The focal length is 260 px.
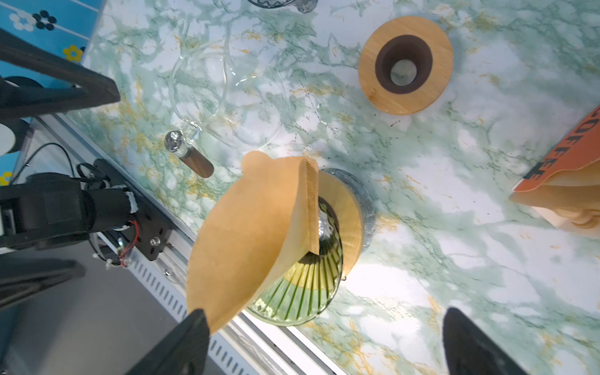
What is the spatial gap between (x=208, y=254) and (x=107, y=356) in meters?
0.508

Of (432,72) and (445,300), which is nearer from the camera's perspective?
(432,72)

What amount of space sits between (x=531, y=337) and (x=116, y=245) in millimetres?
595

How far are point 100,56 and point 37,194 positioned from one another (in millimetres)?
282

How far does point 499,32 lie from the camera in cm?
25.4

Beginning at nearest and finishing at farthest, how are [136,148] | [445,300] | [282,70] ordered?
[445,300] → [282,70] → [136,148]

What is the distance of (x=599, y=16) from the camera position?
0.219m

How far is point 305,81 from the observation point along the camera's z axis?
34.7cm

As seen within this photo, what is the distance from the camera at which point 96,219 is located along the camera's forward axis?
417 mm

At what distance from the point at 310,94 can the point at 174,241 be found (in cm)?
30.9

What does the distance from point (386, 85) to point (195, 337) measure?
10.80 inches

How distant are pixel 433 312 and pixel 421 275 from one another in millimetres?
40

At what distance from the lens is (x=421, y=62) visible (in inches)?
10.70

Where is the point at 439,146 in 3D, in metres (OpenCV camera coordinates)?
(0.160, -0.044, 0.283)

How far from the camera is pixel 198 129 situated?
1.383ft

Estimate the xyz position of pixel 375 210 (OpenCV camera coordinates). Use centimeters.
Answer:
(9.4, 2.6, 31.6)

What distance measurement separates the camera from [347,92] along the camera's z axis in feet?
1.062

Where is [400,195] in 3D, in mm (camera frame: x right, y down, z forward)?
(121, 9, 303)

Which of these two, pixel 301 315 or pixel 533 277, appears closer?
pixel 301 315

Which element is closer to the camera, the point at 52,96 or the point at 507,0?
the point at 52,96

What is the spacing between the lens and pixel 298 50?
349 mm

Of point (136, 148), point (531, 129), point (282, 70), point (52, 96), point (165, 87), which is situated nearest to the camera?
point (52, 96)

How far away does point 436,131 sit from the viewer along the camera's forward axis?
0.284 meters
